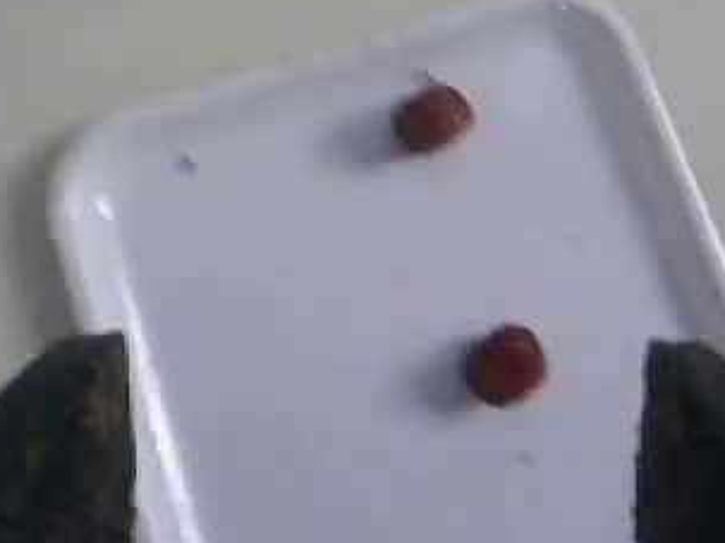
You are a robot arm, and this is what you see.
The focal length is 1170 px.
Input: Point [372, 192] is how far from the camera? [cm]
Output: 38cm.
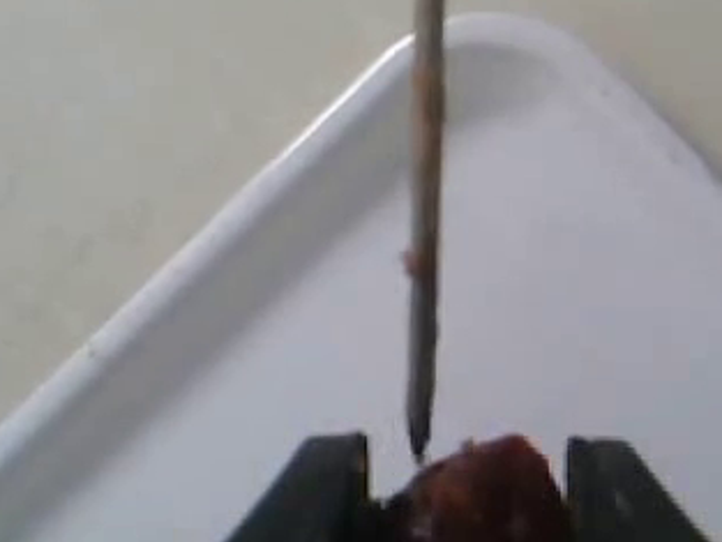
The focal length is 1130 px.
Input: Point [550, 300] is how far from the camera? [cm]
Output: 22cm.
